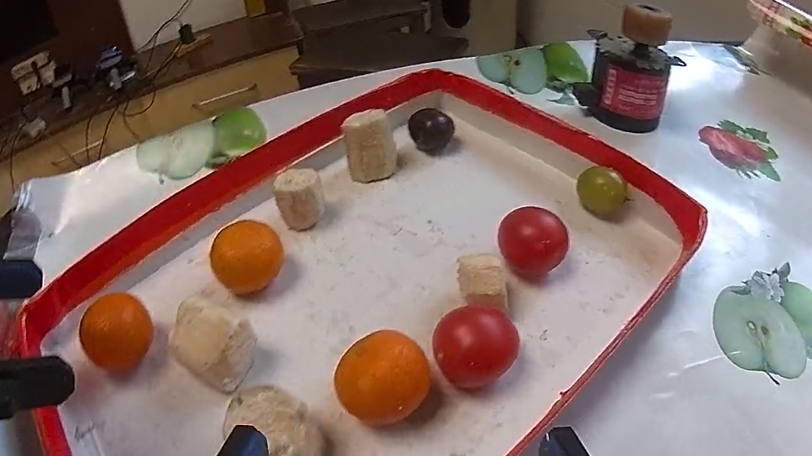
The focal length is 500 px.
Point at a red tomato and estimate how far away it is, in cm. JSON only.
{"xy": [475, 340], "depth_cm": 18.2}
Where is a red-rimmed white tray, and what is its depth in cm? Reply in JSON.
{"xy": [385, 248], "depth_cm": 24.9}
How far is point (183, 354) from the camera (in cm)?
19.1
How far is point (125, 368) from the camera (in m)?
0.199
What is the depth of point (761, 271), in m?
0.230
